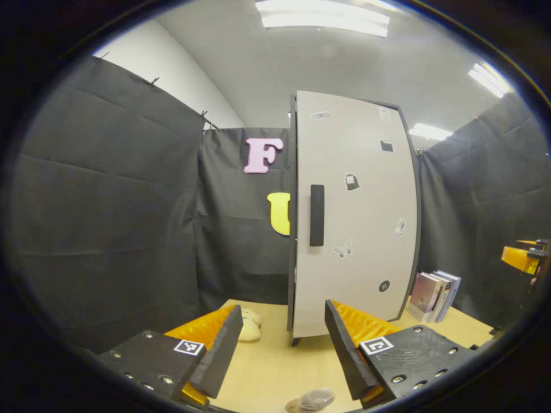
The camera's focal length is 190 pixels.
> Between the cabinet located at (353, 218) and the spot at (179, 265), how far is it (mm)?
1031 millimeters
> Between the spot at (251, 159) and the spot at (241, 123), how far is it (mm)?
2128 millimeters
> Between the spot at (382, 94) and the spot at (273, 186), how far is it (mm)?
2365 millimeters
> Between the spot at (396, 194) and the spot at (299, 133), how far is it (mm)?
291 millimeters
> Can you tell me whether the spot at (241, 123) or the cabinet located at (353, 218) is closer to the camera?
the cabinet located at (353, 218)
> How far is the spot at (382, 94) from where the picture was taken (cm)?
183.7 centimeters
